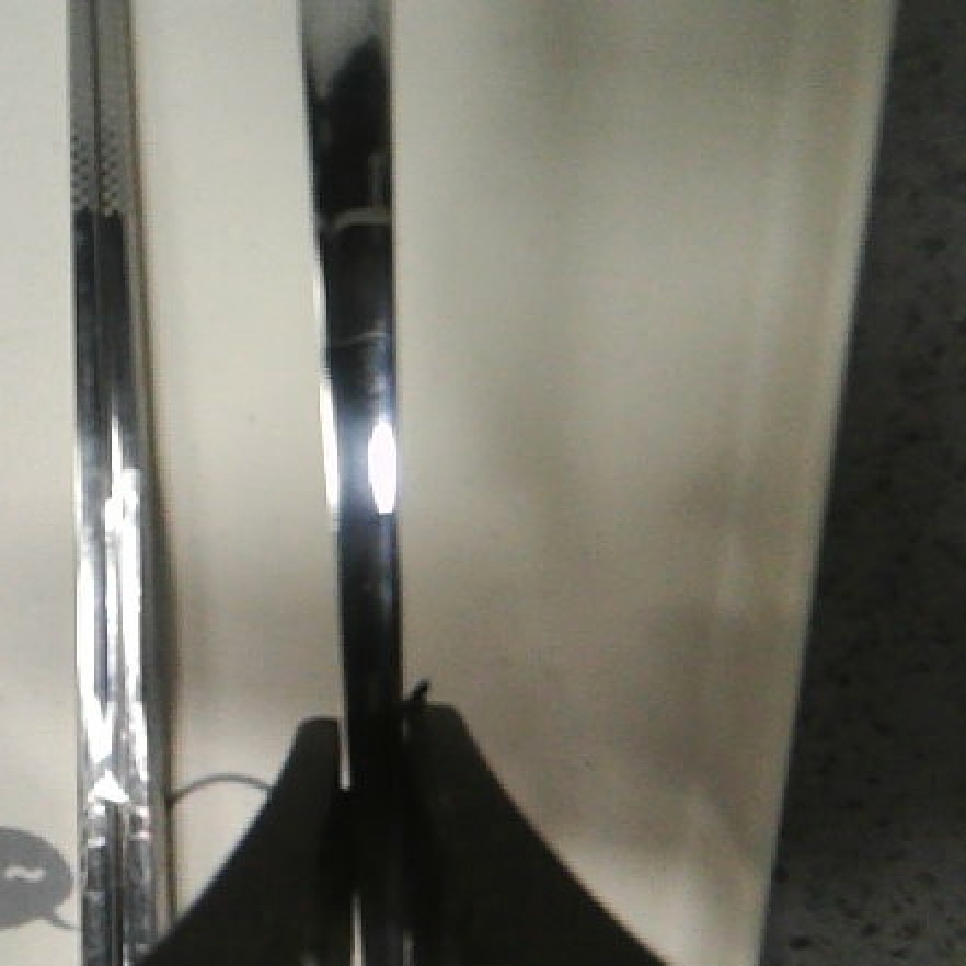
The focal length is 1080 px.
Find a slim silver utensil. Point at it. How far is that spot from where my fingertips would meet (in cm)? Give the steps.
Where the fingertips would meet: pixel (388, 796), depth ~ 11.7 cm
Slim silver utensil: pixel (128, 897), depth ~ 16.2 cm
Forward = object depth - fingertip depth = 16.2 - 11.7 = 4.5 cm
Right of the fingertips ~ -3.8 cm
Down from the fingertips ~ 2.7 cm
Total distance = sqrt(forward**2 + right**2 + down**2) = sqrt(4.5**2 + (-3.8)**2 + 2.7**2) = 6.5 cm
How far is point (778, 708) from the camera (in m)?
0.152
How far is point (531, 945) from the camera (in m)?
0.072
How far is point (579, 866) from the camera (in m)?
0.157
